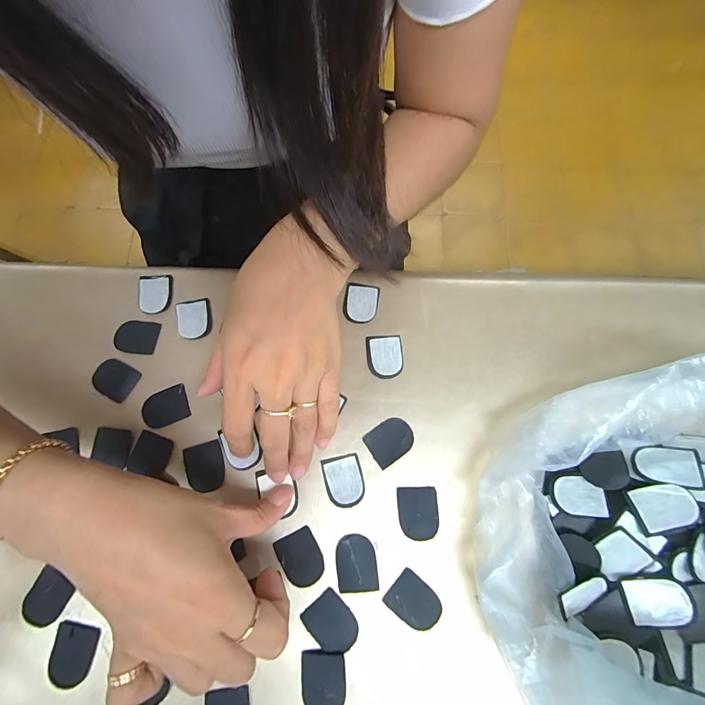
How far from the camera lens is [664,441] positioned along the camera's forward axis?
23.1 centimetres

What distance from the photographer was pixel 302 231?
8.26 inches

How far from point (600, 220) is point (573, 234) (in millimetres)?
87

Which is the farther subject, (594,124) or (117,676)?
(594,124)

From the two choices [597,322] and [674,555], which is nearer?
[674,555]

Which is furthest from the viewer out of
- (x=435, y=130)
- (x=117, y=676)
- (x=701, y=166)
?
(x=701, y=166)

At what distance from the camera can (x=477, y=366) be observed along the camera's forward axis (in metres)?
0.27

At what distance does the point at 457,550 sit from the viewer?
241 mm

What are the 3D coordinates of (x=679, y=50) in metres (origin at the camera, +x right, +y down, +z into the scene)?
(1.158, -1.069, 1.246)

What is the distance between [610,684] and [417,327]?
225 mm

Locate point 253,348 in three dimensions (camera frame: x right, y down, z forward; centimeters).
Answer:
(-5.7, -0.3, 20.2)

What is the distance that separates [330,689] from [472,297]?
0.29 m

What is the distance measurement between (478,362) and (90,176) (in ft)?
4.83

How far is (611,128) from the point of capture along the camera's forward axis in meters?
1.18

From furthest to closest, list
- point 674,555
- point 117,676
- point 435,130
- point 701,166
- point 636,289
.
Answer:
point 701,166 > point 636,289 > point 435,130 > point 674,555 > point 117,676

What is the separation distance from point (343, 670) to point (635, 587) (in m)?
0.18

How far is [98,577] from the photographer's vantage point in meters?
0.16

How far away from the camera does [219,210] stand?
1.223 ft

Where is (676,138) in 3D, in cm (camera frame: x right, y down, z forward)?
(104.1, -68.9, 113.2)

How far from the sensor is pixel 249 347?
0.20 meters

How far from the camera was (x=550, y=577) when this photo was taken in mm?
212

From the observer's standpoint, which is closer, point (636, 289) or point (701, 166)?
point (636, 289)

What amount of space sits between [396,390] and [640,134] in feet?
4.80
